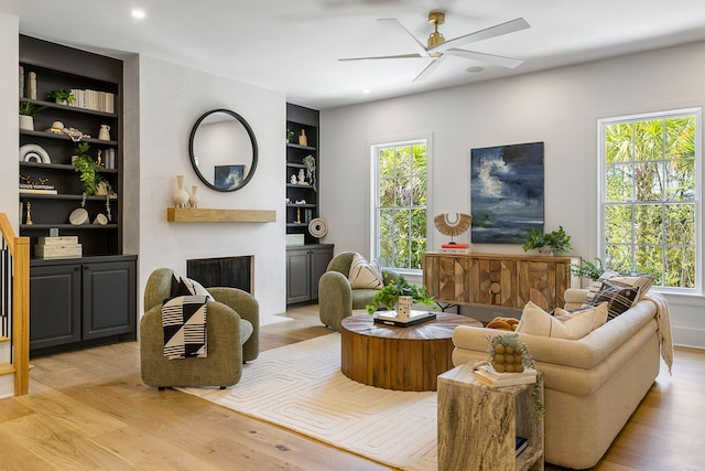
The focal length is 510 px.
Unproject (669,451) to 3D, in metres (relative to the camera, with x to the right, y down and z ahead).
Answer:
(1.67, 1.14, 2.71)

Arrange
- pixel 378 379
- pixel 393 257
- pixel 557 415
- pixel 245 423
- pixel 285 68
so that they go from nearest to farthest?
pixel 557 415
pixel 245 423
pixel 378 379
pixel 285 68
pixel 393 257

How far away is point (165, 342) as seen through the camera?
3.56 meters

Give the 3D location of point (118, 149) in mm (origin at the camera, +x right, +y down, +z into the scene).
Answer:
(-2482, -911, 5445)

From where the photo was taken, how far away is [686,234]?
5098 millimetres

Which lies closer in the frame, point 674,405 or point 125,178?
point 674,405

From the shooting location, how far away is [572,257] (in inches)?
213

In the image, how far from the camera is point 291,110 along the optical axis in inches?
294

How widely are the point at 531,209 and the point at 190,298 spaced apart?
3.97 meters

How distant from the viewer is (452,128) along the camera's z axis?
653cm

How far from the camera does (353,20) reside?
14.5ft

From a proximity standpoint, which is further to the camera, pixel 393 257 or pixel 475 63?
pixel 393 257

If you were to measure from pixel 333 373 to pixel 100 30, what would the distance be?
3667 mm

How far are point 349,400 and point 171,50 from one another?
389cm

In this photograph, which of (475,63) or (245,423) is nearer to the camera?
(245,423)

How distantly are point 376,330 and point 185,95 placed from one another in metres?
3.53

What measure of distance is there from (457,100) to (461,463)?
5.11m

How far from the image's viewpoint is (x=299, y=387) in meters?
3.74

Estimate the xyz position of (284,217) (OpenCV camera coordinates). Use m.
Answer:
(-0.92, -0.24, 6.95)

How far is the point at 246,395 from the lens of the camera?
3.57 metres

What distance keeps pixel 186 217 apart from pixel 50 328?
1662 millimetres

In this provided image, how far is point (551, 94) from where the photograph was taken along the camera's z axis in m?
5.79

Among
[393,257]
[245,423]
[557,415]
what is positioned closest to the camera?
[557,415]
